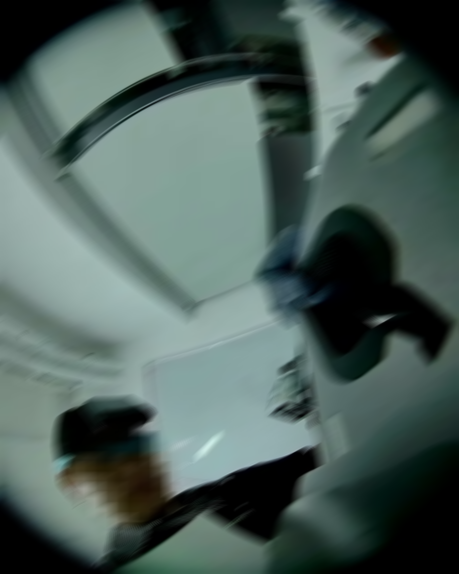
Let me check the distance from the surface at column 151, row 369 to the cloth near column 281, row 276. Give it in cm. 146.5 centimetres
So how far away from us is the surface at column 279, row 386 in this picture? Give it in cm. 21.2 centimetres
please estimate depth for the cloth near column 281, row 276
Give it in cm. 10.0 centimetres
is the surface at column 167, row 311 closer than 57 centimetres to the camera no
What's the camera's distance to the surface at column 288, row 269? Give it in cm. 10.4 centimetres
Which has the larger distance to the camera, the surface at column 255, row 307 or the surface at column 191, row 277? the surface at column 255, row 307
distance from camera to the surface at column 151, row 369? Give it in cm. 107.0 centimetres
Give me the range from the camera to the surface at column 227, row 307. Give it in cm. 118.8 centimetres
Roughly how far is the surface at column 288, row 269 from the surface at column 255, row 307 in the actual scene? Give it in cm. 105.8 centimetres
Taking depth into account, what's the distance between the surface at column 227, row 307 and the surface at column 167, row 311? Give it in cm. 50.6 centimetres
